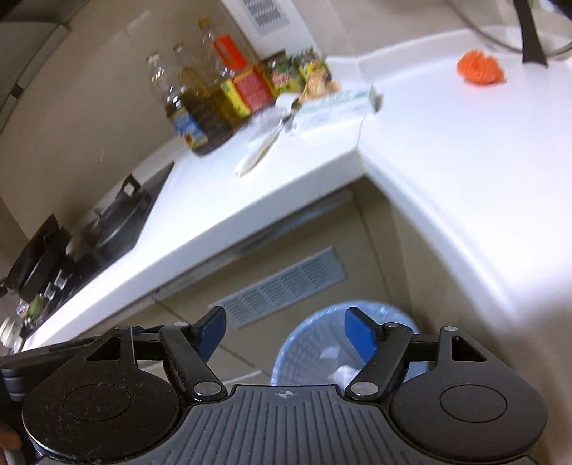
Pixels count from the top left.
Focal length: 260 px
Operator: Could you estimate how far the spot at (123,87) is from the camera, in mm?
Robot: Estimated at 621 mm.
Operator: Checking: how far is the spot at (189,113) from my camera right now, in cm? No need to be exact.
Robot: Roughly 50 cm.
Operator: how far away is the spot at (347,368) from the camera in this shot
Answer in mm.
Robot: The camera is 494 mm from the spot at (347,368).
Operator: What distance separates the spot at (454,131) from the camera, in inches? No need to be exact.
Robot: I'd say 8 in.
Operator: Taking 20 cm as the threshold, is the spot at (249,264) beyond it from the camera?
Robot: Yes.
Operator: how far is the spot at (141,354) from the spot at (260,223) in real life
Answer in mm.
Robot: Roughly 249 mm in a straight line.
